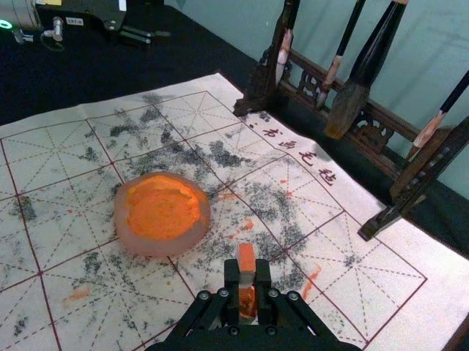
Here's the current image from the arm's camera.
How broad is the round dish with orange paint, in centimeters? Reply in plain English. My estimate is 9.1 cm.
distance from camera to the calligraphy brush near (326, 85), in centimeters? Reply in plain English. I'd estimate 33.3 cm.
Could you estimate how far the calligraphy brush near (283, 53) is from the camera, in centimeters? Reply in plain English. I'd estimate 37.3 cm.
